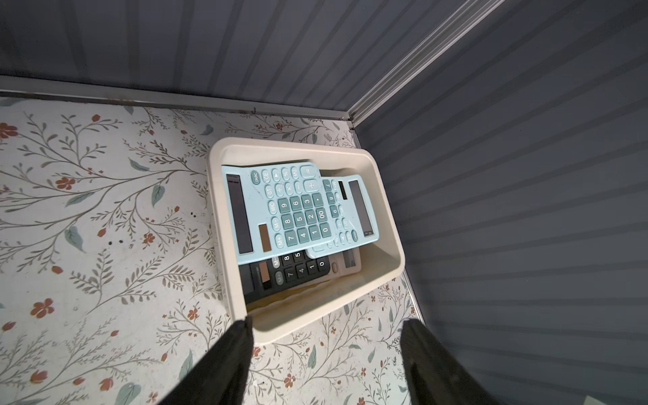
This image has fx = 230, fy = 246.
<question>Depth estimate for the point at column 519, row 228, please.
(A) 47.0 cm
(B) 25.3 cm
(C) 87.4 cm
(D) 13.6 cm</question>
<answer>(A) 47.0 cm</answer>
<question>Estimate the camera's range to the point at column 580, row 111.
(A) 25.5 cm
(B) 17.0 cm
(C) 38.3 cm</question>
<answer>(C) 38.3 cm</answer>
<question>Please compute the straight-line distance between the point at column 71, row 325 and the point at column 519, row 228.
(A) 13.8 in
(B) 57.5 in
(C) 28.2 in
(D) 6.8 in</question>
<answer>(C) 28.2 in</answer>
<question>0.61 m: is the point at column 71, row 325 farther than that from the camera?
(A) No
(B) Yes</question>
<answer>(A) No</answer>
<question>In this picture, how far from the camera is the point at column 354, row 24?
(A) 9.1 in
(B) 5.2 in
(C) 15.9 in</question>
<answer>(C) 15.9 in</answer>
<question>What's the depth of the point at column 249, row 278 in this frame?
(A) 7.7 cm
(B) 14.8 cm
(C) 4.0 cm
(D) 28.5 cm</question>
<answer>(D) 28.5 cm</answer>
